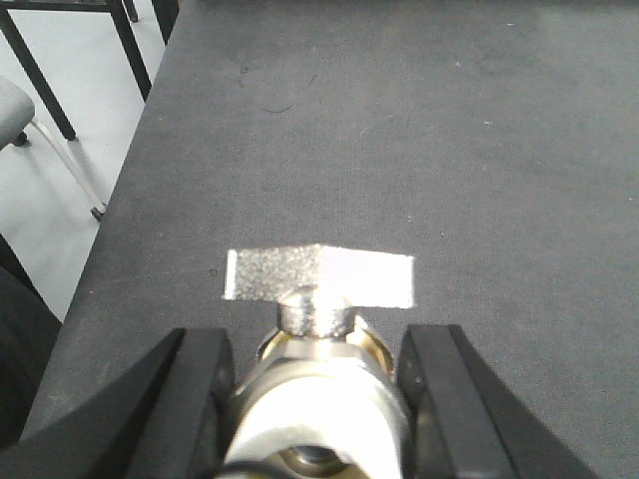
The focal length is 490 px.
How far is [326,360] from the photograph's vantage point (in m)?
0.090

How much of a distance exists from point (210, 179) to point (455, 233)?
24.8 centimetres

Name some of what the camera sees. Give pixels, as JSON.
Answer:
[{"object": "pale floor", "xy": [60, 180]}]

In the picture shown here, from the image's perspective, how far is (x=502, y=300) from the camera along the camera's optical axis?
0.407m

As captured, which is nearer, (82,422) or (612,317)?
(82,422)

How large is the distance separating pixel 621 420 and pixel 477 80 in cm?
39.9

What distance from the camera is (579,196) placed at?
47.7 cm

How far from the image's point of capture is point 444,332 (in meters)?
0.101

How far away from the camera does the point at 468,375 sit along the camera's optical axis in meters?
0.086

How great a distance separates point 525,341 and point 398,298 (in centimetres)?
32.0

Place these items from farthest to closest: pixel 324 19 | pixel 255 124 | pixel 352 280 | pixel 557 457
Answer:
1. pixel 324 19
2. pixel 255 124
3. pixel 352 280
4. pixel 557 457

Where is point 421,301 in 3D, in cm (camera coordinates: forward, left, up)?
(41.1, -9.5, -7.0)

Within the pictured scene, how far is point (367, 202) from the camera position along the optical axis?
48.0 centimetres

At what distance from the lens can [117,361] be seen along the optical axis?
1.245 ft

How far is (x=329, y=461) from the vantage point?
88 millimetres

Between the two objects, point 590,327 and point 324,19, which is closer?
point 590,327

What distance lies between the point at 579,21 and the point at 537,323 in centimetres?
47.5

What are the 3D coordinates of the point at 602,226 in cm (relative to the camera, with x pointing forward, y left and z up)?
(45.1, -26.7, -0.8)
